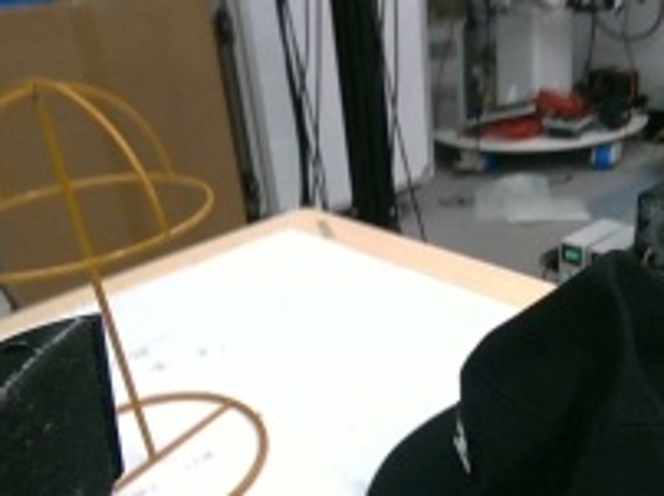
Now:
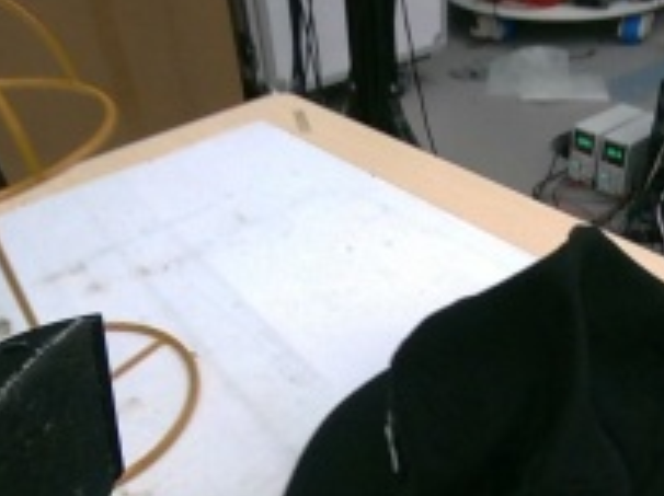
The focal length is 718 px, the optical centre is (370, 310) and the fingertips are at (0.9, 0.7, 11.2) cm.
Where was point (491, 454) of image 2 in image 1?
[557, 429]
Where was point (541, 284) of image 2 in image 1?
[587, 285]
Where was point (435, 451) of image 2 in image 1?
[505, 438]
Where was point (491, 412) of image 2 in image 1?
[553, 395]
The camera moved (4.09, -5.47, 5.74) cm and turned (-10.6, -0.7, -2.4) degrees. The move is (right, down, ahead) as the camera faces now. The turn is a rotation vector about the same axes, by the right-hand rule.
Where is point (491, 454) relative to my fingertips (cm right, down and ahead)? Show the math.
In image 1: (557, 429)
Lens distortion: small
Corrected for the turn = (557, 429) rotated by (10.6, 0.7, 2.4) degrees = (561, 303)
Shift in y = 303 - 454 = -151 px
Pixels from centre = 303 - 310 = -7 px
Depth = (focal length × move down - pixels from centre × move ahead) / shift = (718 × (-5.47) - (-7) × 5.74) / (-151) = (-3927.46 - (-40.18)) / (-151) = -3887.28 / (-151) = 25.7 cm
Right of the camera = (x - centre x) × depth / focal length = (491 - 370) × 25.7 / 718 = 4.3 cm
Down from the camera = (y - centre y) × depth / focal length = (454 - 310) × 25.7 / 718 = 5.2 cm
From the fingertips = (right, down, depth) - fingertips = (4.3, 5.2, 25.7) - (0.9, 0.7, 11.2) = (3.4, 4.5, 14.5) cm
Between the fingers? no
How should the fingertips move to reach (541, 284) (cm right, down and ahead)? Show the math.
In image 1: (587, 285)
Lens distortion: small
Corrected for the turn = (587, 285) rotated by (10.6, 0.7, 2.4) degrees = (605, 159)
Shift in y = 159 - 284 = -125 px
Pixels from centre = 159 - 310 = -151 px
Depth = (focal length × move down - pixels from centre × move ahead) / shift = (718 × (-5.47) - (-151) × 5.74) / (-125) = (-3927.46 - (-866.74)) / (-125) = -3060.72 / (-125) = 24.5 cm
Right of the camera = (x - centre x) × depth / focal length = (541 - 370) × 24.5 / 718 = 5.8 cm
Down from the camera = (y - centre y) × depth / focal length = (284 - 310) × 24.5 / 718 = -0.9 cm
From the fingertips = (right, down, depth) - fingertips = (5.8, -0.9, 24.5) - (0.9, 0.7, 11.2) = (4.9, -1.6, 13.3) cm
Between the fingers? no
